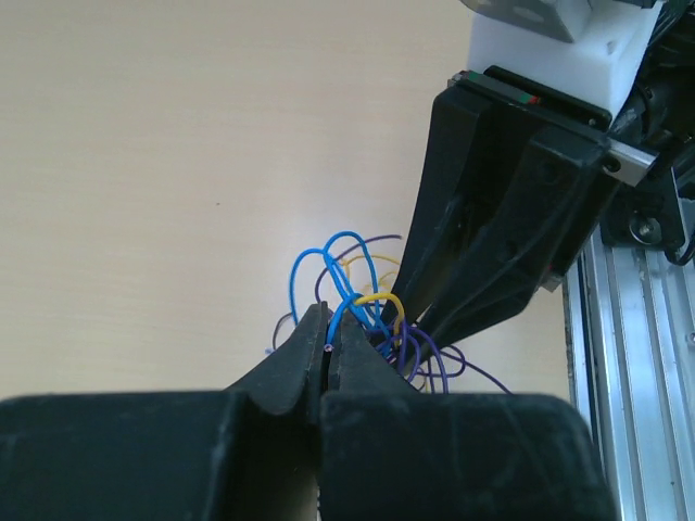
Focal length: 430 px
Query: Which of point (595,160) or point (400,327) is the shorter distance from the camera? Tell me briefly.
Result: The nearer to the camera, of point (595,160) and point (400,327), is point (595,160).
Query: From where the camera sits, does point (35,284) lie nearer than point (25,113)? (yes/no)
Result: Yes
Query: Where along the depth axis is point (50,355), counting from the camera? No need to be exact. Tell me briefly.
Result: The camera sees point (50,355) at a depth of 35 cm.
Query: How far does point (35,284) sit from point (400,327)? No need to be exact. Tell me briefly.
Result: Going straight from point (400,327) to point (35,284) covers 36 cm.
